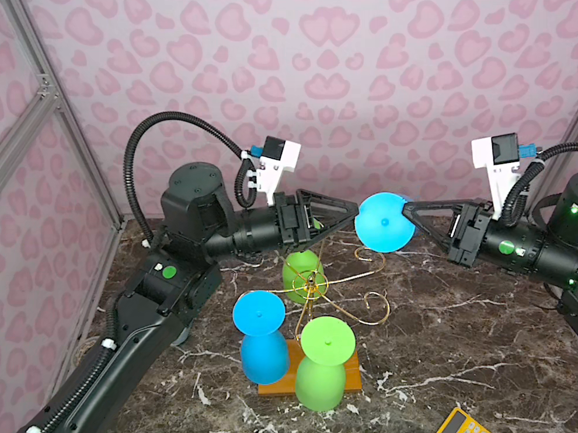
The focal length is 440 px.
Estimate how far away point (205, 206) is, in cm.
45.9
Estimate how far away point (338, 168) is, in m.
1.14
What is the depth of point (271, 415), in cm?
87.8
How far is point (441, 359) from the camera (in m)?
0.95
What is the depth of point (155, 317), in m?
0.45
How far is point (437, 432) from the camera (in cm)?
84.0
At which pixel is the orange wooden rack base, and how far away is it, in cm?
(352, 372), 91.8 cm
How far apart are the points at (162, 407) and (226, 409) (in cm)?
13.3
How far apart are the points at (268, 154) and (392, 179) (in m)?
0.69
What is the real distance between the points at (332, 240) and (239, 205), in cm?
66.3
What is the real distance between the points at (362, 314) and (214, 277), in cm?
59.2
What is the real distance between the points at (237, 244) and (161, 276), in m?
0.10
